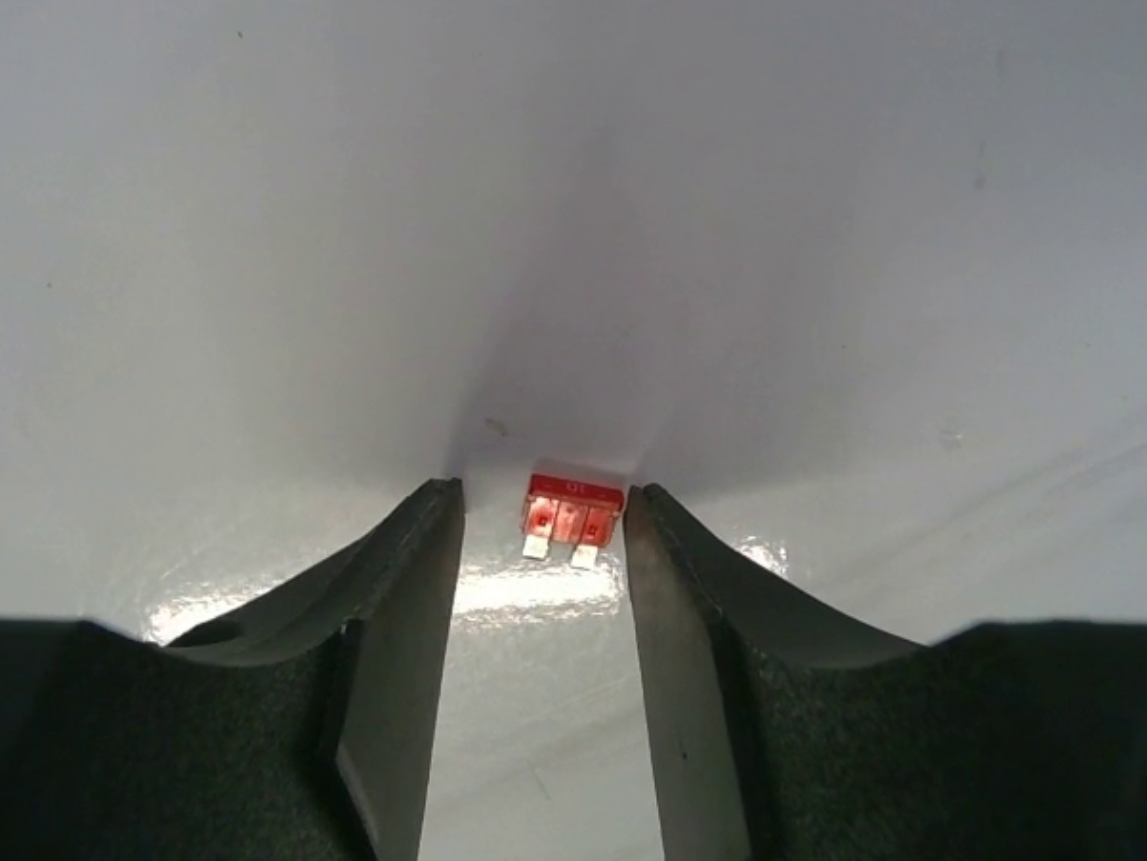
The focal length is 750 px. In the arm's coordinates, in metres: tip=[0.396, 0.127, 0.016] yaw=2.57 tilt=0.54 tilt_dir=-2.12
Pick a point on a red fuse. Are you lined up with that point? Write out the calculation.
Red fuse: pixel (571, 512)
Going straight down, the gripper lands at: (528, 496)
Error right in the picture: about 0.009 m
Error up in the picture: about -0.004 m
Picture right, in the arm's axes = (cos(yaw), sin(yaw)) = (cos(2.57), sin(2.57)) = (-0.841, 0.541)
Picture up, in the arm's axes = (-sin(yaw), cos(yaw)) = (-0.541, -0.841)
Move = error right * picture right + error up * picture up = 0.009 * (-0.841, 0.541) + (-0.004) * (-0.541, -0.841) = (-0.005, 0.008) m
New position = tip + move = (0.396, 0.127) + (-0.005, 0.008) = (0.391, 0.135) m
Distance to move = sqrt((-0.005)^2 + 0.008^2) = 0.009 m
Lined up (within 0.02 m)? 0.009 < 0.02, so yes
